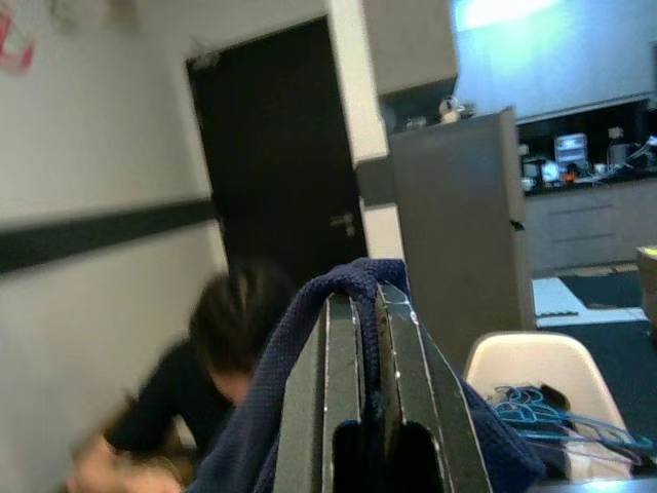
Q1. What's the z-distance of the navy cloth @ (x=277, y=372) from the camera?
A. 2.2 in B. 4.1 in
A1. B

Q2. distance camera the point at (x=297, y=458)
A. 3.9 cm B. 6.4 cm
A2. B

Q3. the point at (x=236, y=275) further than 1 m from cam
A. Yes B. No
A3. B

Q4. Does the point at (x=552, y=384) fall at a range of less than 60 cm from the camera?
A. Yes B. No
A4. B

